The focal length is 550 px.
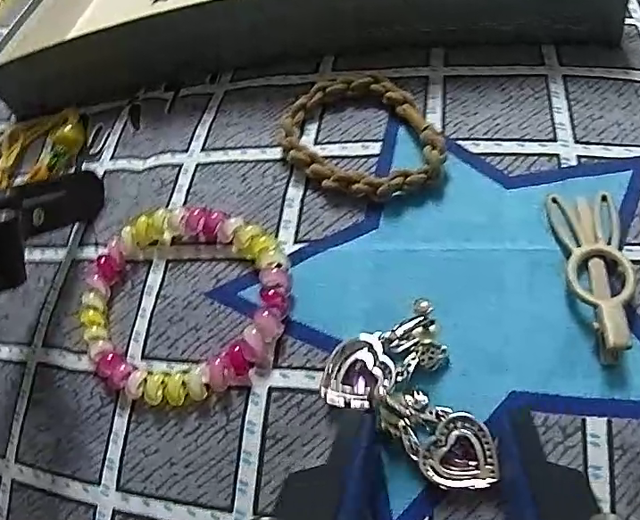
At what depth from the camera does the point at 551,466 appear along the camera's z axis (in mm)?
92

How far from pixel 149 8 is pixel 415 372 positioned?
0.25 m

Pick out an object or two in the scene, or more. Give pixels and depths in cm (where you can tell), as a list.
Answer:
- braided brown bracelet (362, 150)
- cream clip (596, 275): 13.1 cm
- pink-yellow bead bracelet (184, 306)

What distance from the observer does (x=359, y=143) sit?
17.9cm

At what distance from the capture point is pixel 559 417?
11.8cm

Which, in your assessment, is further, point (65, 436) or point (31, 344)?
point (31, 344)

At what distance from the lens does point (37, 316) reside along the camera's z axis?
176 mm

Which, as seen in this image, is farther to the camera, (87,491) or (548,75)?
(548,75)

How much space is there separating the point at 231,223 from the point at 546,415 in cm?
10.4

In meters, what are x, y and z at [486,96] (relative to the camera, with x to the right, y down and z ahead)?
(0.056, -0.057, 0.178)

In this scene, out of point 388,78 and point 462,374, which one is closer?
point 462,374

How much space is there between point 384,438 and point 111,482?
7.9 cm

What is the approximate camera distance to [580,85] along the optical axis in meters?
0.17

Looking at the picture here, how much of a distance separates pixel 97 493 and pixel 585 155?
0.18 meters

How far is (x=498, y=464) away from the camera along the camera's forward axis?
114mm

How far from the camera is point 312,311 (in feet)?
0.49

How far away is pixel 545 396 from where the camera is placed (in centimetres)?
12.2

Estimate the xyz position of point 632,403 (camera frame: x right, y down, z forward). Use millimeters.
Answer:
(75, 35, 114)
